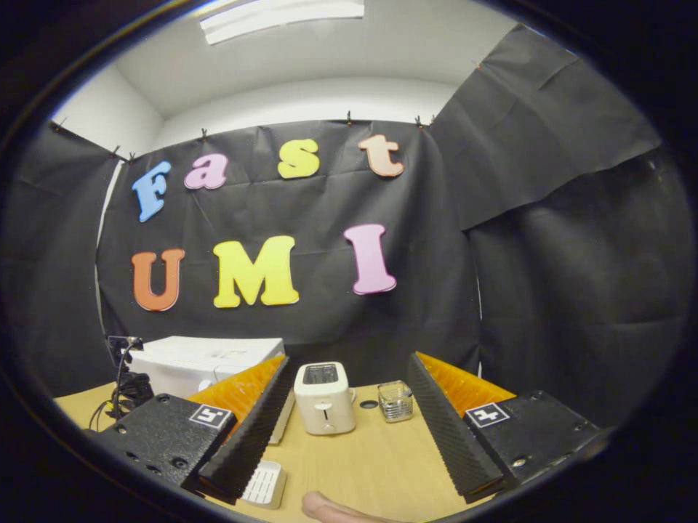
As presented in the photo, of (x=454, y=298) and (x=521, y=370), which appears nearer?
(x=521, y=370)

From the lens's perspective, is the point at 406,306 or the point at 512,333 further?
the point at 406,306

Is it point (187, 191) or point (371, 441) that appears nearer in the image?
point (371, 441)

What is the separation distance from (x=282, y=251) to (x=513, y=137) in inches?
40.28

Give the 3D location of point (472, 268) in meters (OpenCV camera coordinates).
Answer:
(0.529, 0.031, 0.896)

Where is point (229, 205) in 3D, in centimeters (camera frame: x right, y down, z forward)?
(-52.9, -28.5, 91.7)

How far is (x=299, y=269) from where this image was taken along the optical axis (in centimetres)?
90.7

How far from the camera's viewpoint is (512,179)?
604mm

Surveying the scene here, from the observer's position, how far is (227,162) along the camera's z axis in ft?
3.104

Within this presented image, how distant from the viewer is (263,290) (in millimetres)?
875

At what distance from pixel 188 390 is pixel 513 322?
99.6 centimetres

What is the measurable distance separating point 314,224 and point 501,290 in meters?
0.799

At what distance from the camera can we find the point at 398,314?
89.3cm

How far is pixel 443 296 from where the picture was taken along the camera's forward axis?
89.9 cm

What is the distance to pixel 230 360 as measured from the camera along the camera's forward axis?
0.414 meters

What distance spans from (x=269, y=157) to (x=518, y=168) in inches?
41.78

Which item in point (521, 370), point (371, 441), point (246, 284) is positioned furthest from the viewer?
point (246, 284)

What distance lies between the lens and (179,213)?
86.7 cm

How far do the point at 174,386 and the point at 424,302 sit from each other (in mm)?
915

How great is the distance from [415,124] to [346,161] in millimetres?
558

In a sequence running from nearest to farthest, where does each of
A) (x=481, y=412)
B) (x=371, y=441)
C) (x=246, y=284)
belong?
(x=481, y=412) < (x=371, y=441) < (x=246, y=284)

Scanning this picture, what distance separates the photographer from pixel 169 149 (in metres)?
0.907

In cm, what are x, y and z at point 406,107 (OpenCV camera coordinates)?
(49.1, -146.9, 150.8)
